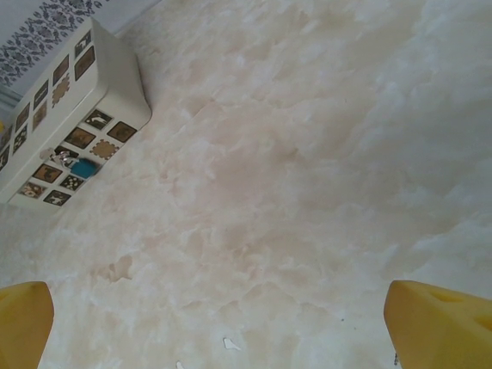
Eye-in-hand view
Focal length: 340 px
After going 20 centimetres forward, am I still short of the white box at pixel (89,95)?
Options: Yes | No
Yes
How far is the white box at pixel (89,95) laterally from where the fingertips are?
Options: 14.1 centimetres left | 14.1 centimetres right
14.1 centimetres left
